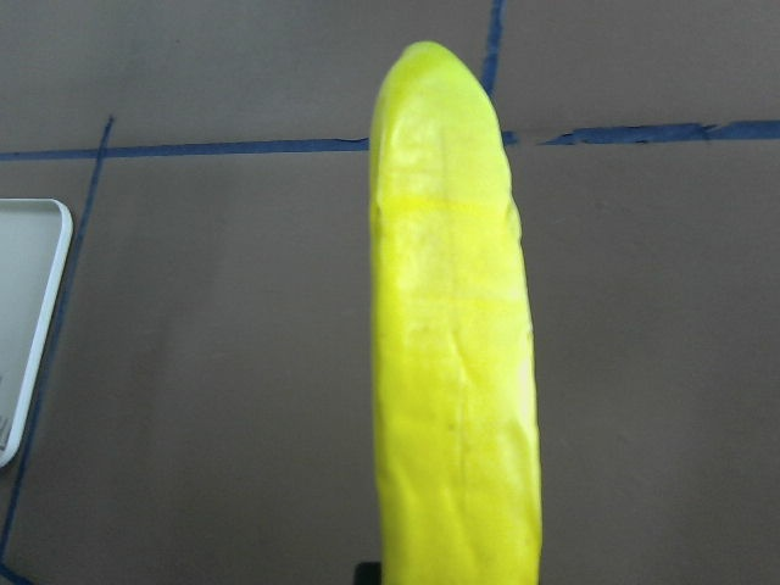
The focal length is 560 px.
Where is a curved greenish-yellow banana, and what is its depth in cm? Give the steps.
Pixel: (456, 435)
Edge pixels: (371, 316), (527, 311)
Size in pixels = √((527 - 371)² + (316 - 311)²) = 156 px
Physical size ≈ 3.8 cm
Depth = focal length · physical size / size in pixels = 560 · 3.8 / 156 = 13.6 cm
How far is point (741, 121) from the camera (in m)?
0.290
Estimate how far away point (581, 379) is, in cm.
30.4
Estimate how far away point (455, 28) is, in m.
0.386
